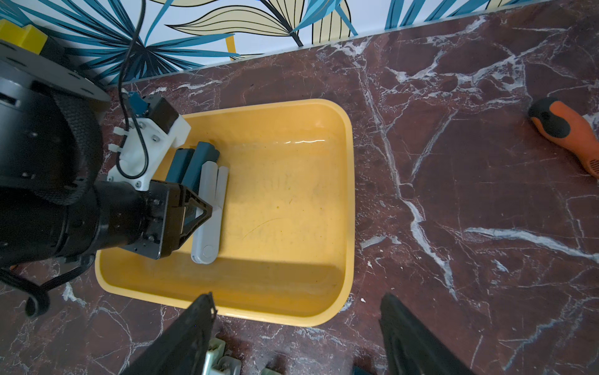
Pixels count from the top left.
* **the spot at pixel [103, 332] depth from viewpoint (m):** 0.337
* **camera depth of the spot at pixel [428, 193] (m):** 0.276
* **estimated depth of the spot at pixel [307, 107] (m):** 0.287
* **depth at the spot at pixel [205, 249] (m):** 0.304
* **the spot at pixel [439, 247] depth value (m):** 0.254
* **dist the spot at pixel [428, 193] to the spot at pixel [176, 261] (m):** 0.385
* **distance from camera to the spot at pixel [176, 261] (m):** 0.337
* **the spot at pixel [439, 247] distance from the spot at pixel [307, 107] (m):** 0.233
